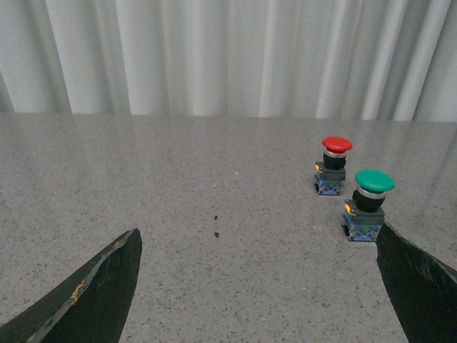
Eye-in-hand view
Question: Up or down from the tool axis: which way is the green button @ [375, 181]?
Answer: down

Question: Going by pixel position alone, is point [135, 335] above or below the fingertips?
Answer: below

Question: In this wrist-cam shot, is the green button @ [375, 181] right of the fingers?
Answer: yes

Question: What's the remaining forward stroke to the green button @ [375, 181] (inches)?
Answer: 6.7 inches

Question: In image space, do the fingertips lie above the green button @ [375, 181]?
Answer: no

